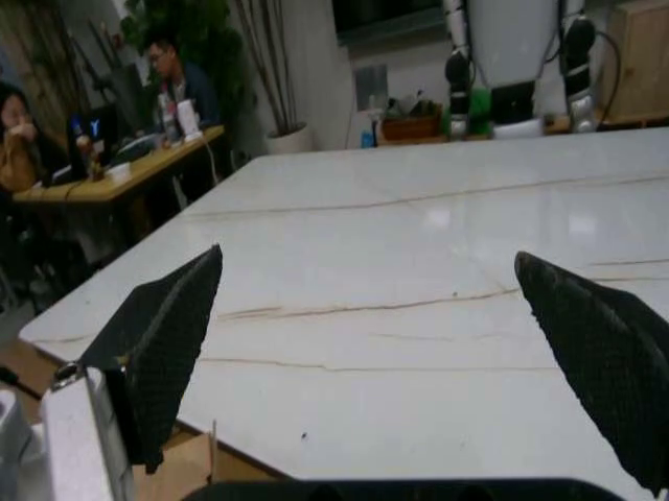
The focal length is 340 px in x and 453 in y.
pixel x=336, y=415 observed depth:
36.0 cm
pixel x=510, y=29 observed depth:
79.3 cm
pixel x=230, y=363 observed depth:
45.7 cm
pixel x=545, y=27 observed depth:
77.4 cm
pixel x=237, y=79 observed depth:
276.2 cm
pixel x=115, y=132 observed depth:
186.5 cm
